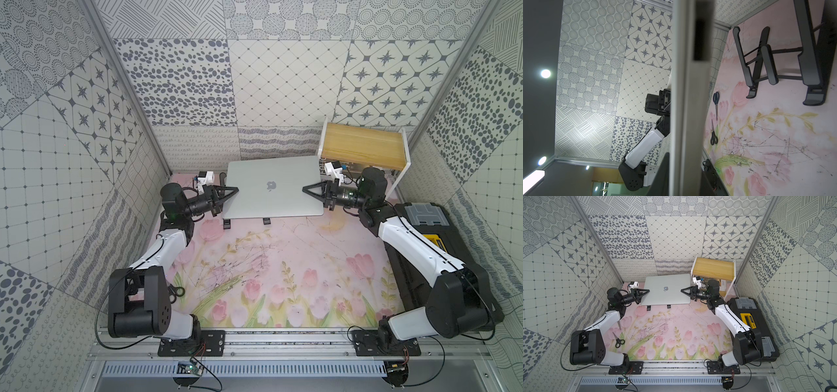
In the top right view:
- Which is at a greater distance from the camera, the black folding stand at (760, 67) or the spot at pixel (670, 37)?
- the spot at pixel (670, 37)
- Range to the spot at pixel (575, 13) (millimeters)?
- 595 millimeters
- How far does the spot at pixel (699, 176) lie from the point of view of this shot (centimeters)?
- 5.7 centimeters
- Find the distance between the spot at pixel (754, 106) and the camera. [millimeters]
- 406 millimeters
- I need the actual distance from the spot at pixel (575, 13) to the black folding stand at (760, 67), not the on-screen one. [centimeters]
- 94.3 centimeters
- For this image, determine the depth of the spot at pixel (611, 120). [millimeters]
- 725 millimeters
